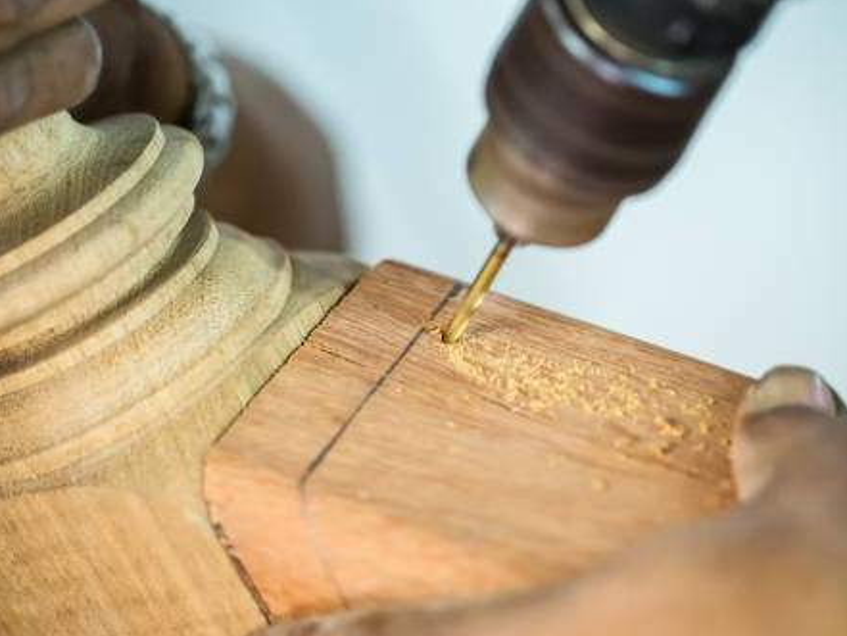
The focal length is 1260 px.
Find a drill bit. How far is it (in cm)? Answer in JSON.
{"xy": [479, 289], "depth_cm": 26.2}
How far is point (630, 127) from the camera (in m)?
0.212
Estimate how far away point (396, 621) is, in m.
0.220
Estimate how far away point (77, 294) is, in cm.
23.8
